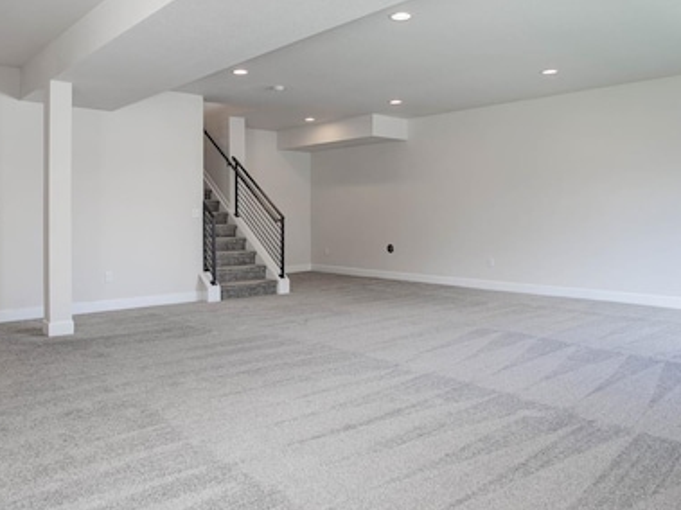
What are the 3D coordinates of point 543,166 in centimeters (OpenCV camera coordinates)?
(289, -129, 781)

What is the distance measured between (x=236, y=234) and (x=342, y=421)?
5943 millimetres

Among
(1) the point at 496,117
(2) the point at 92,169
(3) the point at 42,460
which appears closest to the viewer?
(3) the point at 42,460

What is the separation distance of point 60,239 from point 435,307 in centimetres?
429

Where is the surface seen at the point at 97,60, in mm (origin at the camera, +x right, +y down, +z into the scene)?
(-2040, -1641, 4372)

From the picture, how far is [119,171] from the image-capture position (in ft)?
21.5

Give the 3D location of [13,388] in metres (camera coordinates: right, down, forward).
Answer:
(-2.18, 0.88, 3.65)

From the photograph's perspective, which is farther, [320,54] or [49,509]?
[320,54]

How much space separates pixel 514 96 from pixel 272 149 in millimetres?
4885

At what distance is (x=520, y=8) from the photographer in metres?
4.18

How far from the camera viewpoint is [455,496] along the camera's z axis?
2346mm

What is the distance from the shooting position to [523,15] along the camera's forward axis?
4344mm

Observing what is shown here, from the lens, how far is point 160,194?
22.8ft

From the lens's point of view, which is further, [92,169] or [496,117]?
[496,117]

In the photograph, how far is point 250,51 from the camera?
4158 millimetres

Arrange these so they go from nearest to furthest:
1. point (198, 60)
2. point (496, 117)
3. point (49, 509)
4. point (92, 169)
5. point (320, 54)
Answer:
point (49, 509)
point (198, 60)
point (320, 54)
point (92, 169)
point (496, 117)

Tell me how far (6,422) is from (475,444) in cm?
255

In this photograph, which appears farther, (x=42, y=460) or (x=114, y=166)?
(x=114, y=166)

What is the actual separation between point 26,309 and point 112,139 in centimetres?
220

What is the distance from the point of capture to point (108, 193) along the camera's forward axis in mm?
6500

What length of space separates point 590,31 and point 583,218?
3.23 m

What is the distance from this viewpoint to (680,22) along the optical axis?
459cm

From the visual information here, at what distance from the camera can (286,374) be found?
13.1ft
